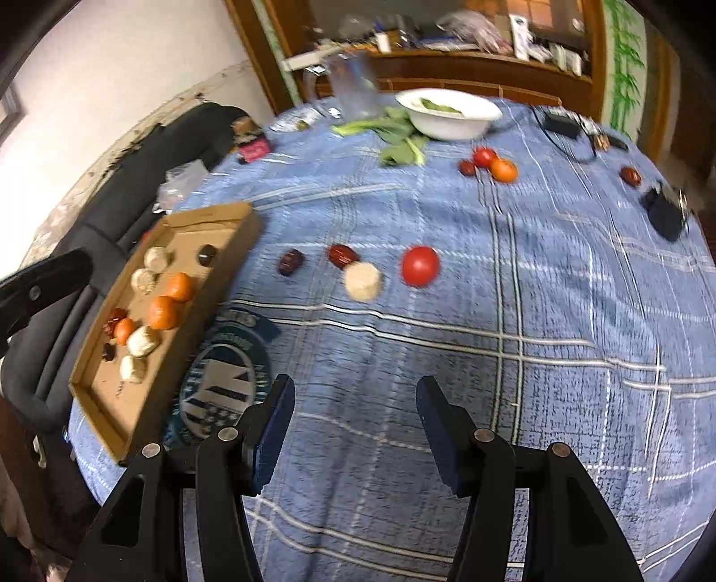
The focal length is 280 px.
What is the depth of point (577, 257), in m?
0.160
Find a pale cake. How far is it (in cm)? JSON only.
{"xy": [363, 281], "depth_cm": 20.6}
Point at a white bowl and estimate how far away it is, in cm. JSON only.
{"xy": [448, 114], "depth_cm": 26.1}
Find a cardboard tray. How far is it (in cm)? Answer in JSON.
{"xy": [210, 224], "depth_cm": 32.5}
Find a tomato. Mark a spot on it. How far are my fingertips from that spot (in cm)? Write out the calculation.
Where the fingertips would meet: at (356, 384), depth ≈ 12.9 cm
Tomato: at (420, 265), depth ≈ 19.5 cm
Forward = object depth - fingertip depth = 19.5 - 12.9 = 6.6 cm
Right of the fingertips ≈ 4.7 cm
Down from the fingertips ≈ -6.8 cm
Straight-line distance = √(forward² + right² + down²) = √(6.6² + 4.7² + (-6.8)²) = 10.6 cm
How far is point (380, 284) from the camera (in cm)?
21.2
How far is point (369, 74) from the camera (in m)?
0.316
